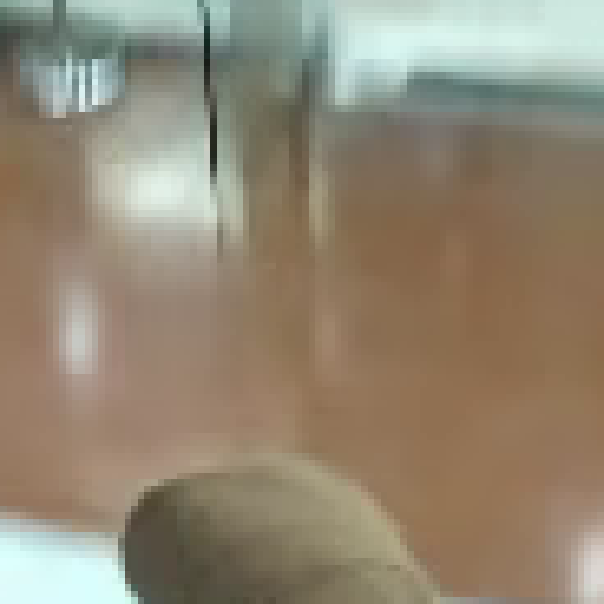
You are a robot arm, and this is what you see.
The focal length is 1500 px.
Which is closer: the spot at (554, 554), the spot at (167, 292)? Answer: the spot at (554, 554)
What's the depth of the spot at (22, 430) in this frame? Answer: 109.6 cm
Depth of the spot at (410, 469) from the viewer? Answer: 105.0 cm
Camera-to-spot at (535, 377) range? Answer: 113.4 cm
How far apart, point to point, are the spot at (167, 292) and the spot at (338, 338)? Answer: 15.4 cm
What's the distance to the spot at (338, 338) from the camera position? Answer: 118.4 cm
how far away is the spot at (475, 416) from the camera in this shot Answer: 109.5 cm
